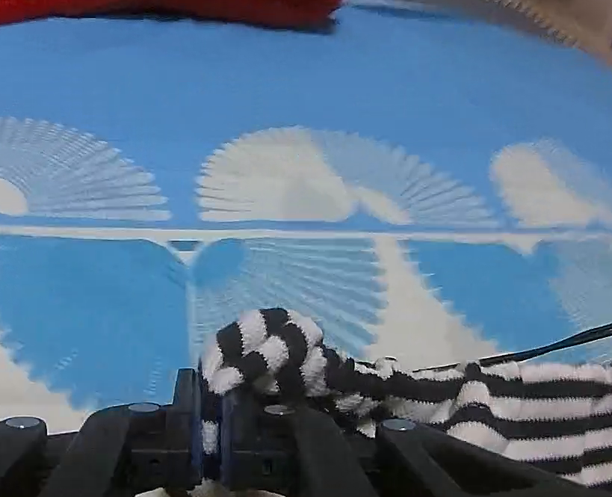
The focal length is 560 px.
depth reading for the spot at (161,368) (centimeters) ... 28.6
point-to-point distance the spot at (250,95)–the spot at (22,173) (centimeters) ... 24.5
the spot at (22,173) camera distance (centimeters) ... 37.1
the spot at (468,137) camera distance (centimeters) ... 58.6
